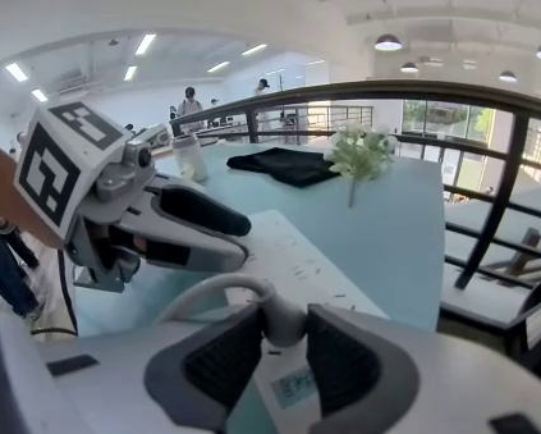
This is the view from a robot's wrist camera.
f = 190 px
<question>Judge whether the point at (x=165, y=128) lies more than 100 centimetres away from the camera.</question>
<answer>Yes.</answer>
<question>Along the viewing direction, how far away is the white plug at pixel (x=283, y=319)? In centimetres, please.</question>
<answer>10</answer>
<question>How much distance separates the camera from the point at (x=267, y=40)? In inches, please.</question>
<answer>102</answer>
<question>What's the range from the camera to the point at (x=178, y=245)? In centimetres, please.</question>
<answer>14</answer>
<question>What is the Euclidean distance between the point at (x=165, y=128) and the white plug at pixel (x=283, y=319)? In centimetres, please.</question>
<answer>236</answer>
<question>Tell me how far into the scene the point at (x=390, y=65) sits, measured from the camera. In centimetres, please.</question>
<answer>399</answer>
